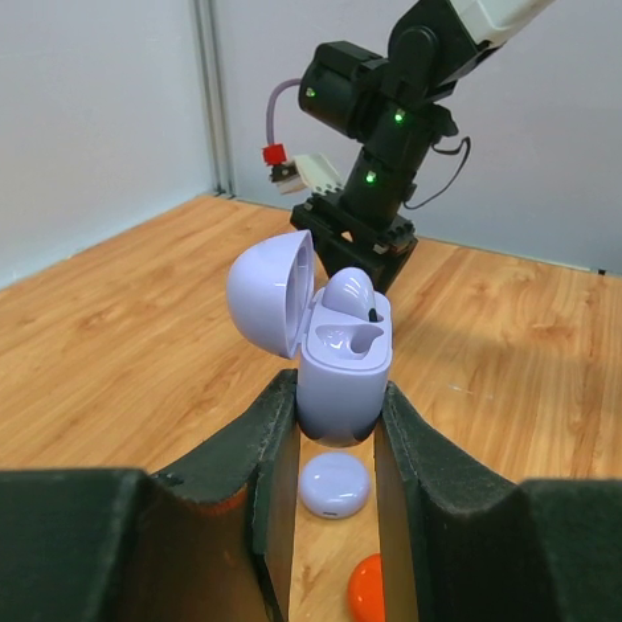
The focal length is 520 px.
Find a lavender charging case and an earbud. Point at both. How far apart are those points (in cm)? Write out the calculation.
Lavender charging case: at (346, 350), depth: about 11.6 cm
Earbud: at (348, 294), depth: about 12.8 cm
Offset in the image plane: about 1.3 cm
Depth offset = 12.8 - 11.6 = 1.2 cm
Straight-line distance = sqrt(offset in the image plane^2 + depth offset^2) = sqrt(1.3^2 + 1.2^2) = 1.8 cm
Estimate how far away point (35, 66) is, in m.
0.61
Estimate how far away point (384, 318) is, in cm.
12.9
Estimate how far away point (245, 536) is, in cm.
6.5
